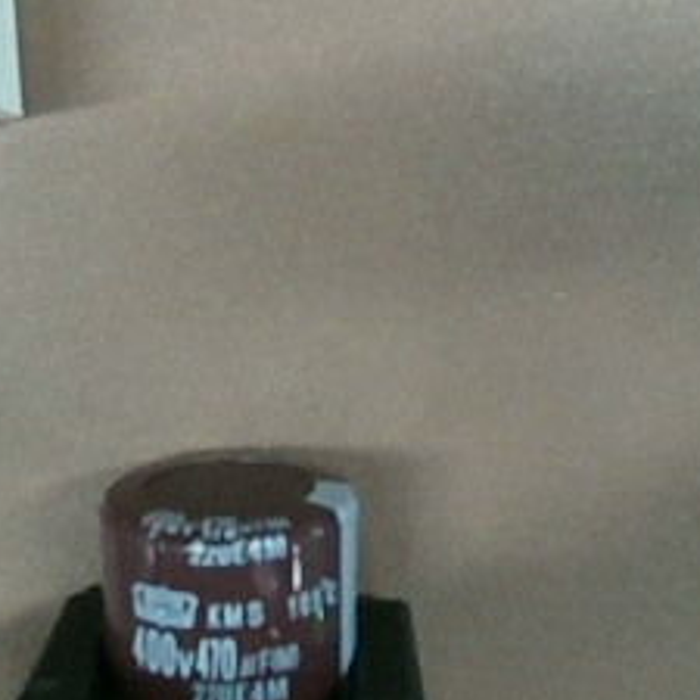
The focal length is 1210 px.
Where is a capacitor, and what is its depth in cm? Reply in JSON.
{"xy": [231, 552], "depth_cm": 12.7}
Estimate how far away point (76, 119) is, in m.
0.15
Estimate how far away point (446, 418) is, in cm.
15.9
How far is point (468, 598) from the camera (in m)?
0.16
